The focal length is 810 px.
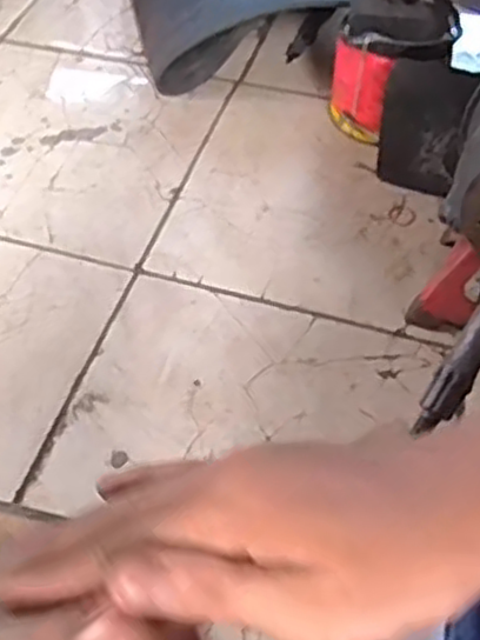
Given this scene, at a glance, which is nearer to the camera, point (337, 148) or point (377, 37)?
point (377, 37)

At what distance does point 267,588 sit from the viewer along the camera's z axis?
22.7 centimetres

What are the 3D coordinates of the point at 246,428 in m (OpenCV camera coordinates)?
(0.006, 0.115, 0.851)

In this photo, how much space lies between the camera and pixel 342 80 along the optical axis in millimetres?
1115

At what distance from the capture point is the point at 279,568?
231 millimetres

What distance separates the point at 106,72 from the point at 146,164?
0.22m

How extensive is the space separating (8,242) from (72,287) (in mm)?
121

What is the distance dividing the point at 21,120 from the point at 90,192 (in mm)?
195

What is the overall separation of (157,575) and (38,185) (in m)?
0.92

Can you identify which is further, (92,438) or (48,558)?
(92,438)

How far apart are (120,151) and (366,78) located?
1.142 ft

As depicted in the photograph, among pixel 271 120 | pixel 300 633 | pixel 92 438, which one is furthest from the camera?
pixel 271 120

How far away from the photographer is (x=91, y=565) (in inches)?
9.70

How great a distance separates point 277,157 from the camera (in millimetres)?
1131

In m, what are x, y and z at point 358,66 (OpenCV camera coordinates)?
(0.154, -0.331, 1.068)

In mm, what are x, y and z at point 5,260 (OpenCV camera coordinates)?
(-295, -74, 1000)

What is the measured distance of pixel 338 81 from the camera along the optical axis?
112.6 centimetres

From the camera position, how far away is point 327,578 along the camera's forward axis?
0.23 m

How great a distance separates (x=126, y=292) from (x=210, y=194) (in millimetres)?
196

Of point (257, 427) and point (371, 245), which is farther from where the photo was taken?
point (371, 245)

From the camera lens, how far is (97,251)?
1.02 metres

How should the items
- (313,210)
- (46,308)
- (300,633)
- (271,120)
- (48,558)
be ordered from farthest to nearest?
(271,120), (313,210), (46,308), (48,558), (300,633)

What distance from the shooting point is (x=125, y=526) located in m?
0.25
